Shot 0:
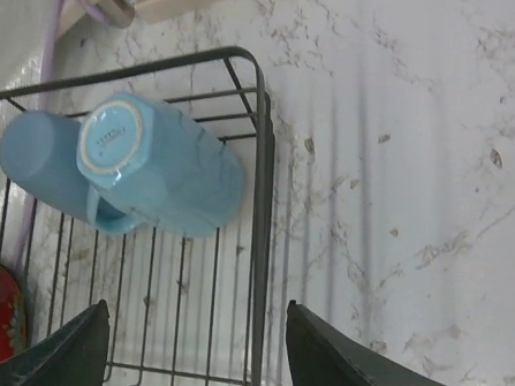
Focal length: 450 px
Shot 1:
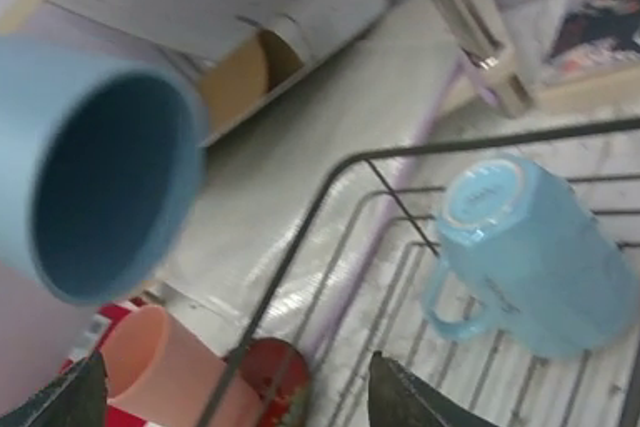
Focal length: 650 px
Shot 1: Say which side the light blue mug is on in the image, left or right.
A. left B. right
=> B
